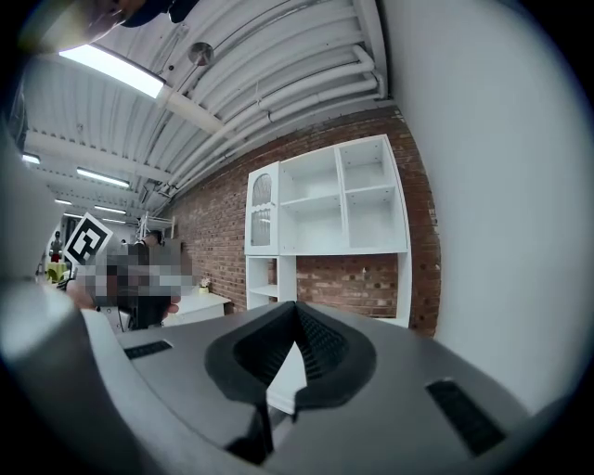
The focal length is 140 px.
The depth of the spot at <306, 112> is 105.8 cm.
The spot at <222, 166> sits 184.8 cm from the camera.
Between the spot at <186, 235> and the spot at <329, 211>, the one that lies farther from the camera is the spot at <186, 235>.
